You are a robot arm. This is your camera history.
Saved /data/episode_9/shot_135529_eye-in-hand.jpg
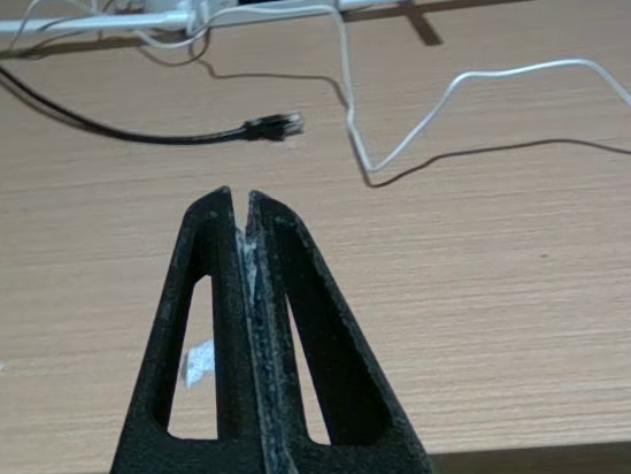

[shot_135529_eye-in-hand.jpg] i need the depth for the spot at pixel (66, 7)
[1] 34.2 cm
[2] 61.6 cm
2
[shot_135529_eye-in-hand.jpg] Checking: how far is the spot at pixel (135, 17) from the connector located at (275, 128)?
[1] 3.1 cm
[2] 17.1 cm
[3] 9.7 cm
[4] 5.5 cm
2
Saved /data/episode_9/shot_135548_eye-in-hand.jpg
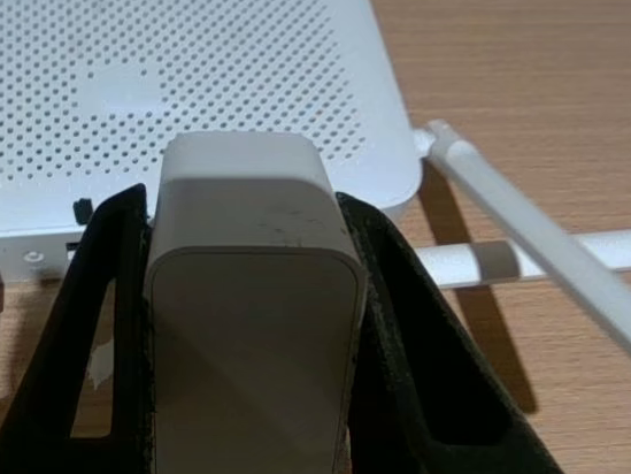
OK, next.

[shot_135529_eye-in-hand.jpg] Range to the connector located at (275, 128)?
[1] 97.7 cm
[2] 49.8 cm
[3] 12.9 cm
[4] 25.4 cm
2
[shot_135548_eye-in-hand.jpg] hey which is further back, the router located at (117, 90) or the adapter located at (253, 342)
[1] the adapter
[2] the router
2
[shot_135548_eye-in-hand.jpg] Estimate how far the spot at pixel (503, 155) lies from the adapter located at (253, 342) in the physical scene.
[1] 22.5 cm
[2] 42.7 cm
1
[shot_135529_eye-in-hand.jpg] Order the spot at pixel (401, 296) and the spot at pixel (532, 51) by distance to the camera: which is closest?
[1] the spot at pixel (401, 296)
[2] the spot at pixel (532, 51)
1
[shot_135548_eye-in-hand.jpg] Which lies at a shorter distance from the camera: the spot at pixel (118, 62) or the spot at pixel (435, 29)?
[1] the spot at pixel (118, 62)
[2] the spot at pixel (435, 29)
1
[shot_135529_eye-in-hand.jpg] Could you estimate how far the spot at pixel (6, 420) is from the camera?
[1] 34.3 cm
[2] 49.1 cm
1
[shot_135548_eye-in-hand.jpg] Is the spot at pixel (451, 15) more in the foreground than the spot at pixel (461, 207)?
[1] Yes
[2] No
2
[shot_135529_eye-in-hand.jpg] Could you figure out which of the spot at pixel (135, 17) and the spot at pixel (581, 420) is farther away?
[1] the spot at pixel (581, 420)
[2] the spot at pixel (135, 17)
2
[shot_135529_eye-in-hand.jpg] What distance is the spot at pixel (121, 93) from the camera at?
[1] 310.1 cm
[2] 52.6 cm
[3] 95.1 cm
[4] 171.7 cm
2
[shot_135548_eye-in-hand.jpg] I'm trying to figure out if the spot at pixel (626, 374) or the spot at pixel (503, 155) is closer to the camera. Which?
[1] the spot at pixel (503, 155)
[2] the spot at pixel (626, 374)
2
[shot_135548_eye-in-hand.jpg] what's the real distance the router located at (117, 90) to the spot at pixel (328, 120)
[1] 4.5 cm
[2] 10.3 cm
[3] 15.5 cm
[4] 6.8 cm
4
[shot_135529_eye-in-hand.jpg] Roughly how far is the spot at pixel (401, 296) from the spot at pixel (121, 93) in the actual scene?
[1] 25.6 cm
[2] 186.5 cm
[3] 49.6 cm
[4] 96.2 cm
1
